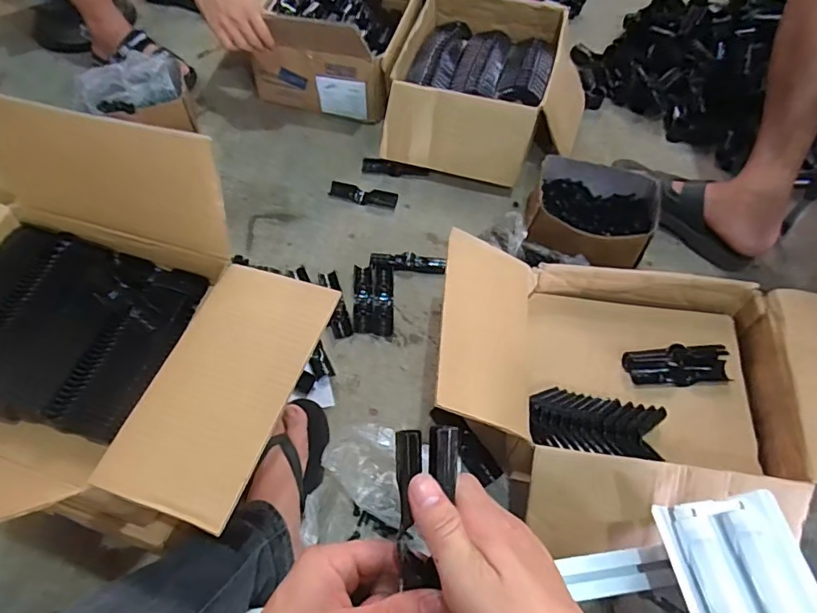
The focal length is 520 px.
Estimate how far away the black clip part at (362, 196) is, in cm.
99.2
